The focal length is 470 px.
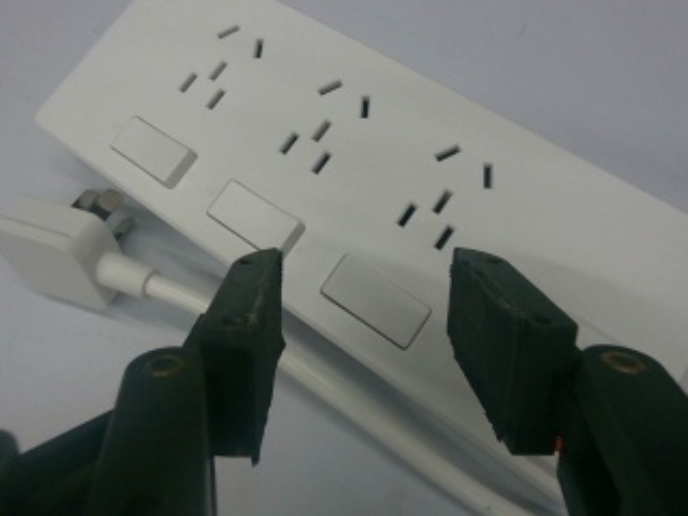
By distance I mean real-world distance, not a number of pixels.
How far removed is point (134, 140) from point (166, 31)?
0.044 m

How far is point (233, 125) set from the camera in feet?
0.492

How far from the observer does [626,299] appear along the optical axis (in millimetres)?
125

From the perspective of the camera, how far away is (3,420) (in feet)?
0.516

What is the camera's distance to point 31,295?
0.168 metres

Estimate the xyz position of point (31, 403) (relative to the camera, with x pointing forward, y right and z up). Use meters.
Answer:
(0.158, -0.110, -0.051)

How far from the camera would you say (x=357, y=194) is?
0.458 feet

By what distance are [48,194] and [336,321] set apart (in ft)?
0.431

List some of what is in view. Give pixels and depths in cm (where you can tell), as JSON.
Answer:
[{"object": "white cable", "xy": [323, 379]}, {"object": "white power strip", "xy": [388, 183], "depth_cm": 14.0}]

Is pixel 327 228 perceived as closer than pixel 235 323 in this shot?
No

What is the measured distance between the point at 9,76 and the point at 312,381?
0.617 feet

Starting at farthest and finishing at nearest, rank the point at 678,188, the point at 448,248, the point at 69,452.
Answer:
the point at 678,188, the point at 448,248, the point at 69,452

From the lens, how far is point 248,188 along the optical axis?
0.144 meters

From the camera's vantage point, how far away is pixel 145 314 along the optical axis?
0.162 m

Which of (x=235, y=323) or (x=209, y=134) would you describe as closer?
(x=235, y=323)

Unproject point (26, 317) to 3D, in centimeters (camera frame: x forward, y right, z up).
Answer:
(16.6, -11.7, -2.2)

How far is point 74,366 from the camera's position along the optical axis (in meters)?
0.160

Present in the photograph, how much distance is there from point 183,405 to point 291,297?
7.3 cm
